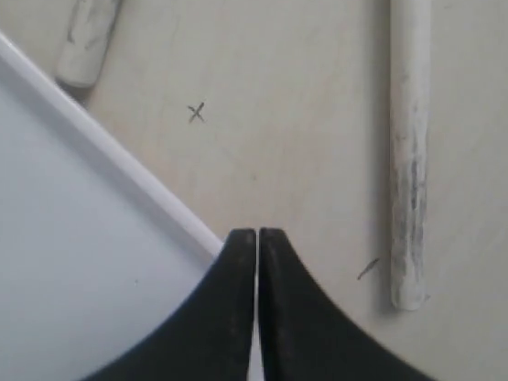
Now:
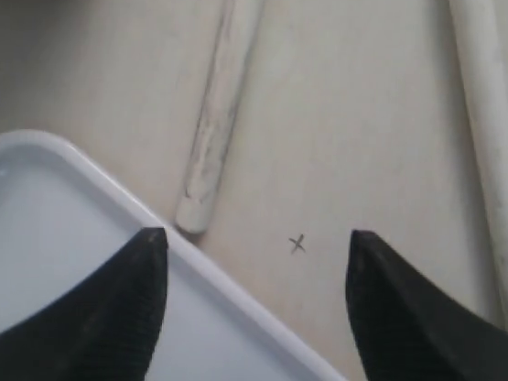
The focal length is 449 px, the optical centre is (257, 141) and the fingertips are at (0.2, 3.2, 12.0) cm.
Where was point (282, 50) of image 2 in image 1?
out of view
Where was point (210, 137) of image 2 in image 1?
out of view
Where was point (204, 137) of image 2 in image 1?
out of view
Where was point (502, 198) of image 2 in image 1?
[409, 71]
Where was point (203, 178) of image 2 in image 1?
[91, 20]
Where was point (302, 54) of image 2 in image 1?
out of view
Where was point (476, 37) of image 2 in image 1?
out of view
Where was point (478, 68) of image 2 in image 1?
out of view
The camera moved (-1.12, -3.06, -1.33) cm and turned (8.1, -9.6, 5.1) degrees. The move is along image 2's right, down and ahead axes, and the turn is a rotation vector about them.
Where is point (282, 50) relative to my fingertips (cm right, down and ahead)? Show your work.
Match in image 1: out of view, so can't triangulate
Depth ~ 18.5 cm
Right of the camera = (x - centre x) * depth / focal length = (282 - 257) * 18.5 / 449 = 1.0 cm
Down from the camera = (y - centre y) * depth / focal length = (50 - 141) * 18.5 / 449 = -3.7 cm
From the fingertips = (right, down, depth) - fingertips = (1.0, -3.7, 18.5) - (0.2, 3.2, 12.0) = (0.8, -6.9, 6.5) cm
Between the fingers? no
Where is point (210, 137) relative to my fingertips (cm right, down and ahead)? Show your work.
Match in image 1: out of view, so can't triangulate
Depth ~ 18.5 cm
Right of the camera = (x - centre x) * depth / focal length = (210 - 257) * 18.5 / 449 = -1.9 cm
Down from the camera = (y - centre y) * depth / focal length = (137 - 141) * 18.5 / 449 = -0.2 cm
From the fingertips = (right, down, depth) - fingertips = (-1.9, -0.2, 18.5) - (0.2, 3.2, 12.0) = (-2.1, -3.4, 6.5) cm
Between the fingers? no
